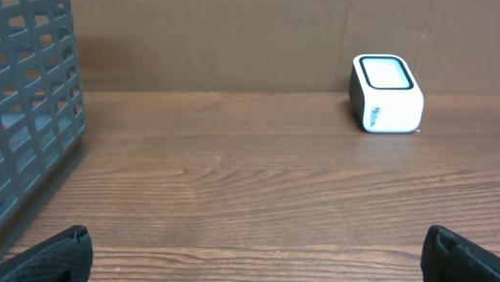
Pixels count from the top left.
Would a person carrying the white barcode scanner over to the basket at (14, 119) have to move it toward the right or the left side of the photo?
left
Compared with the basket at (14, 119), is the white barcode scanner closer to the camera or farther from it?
farther
